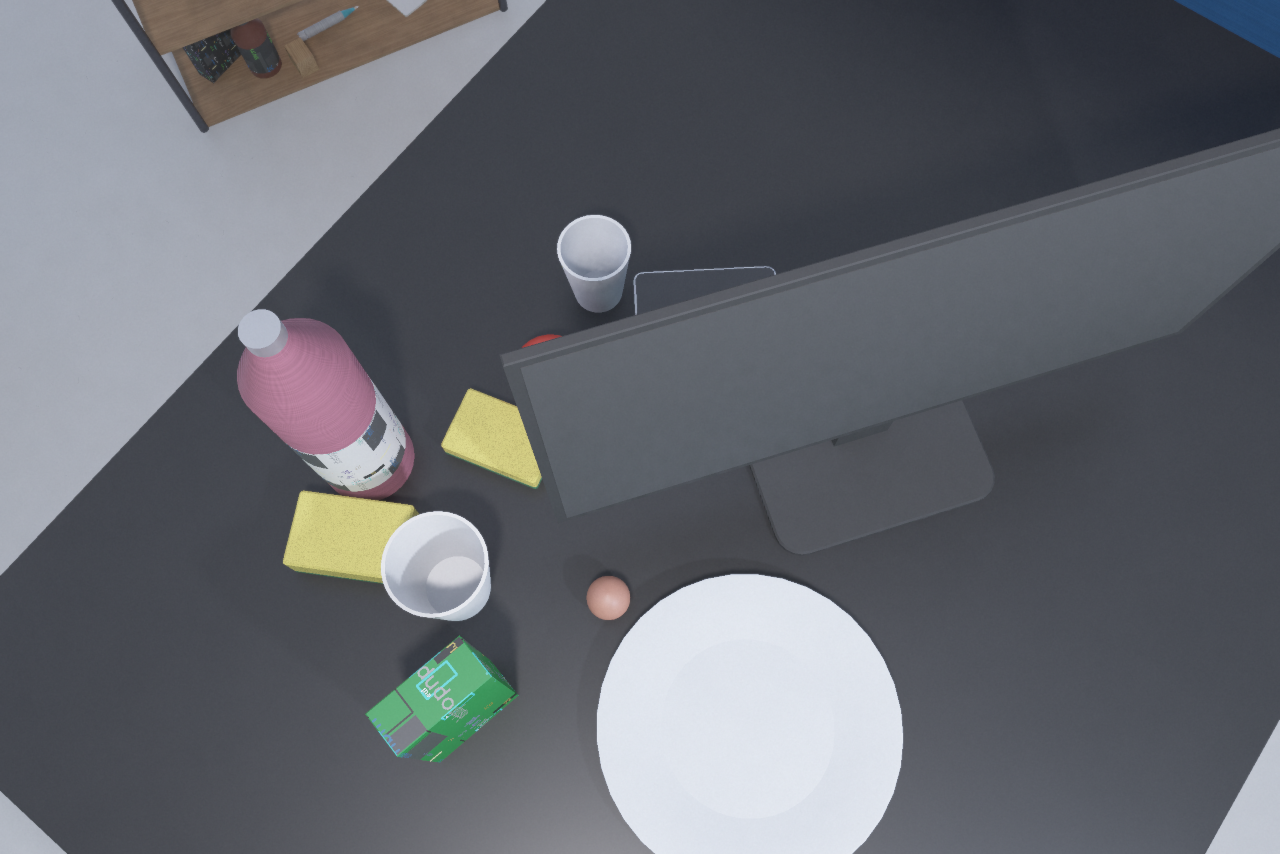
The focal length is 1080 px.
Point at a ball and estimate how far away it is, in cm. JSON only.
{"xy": [608, 597], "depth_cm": 96.7}
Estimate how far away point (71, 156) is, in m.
2.018
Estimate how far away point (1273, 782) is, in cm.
164.4
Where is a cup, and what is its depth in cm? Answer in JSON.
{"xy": [595, 258], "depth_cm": 109.1}
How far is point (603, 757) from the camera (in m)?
0.940
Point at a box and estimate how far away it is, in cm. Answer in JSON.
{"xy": [442, 703], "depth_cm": 81.1}
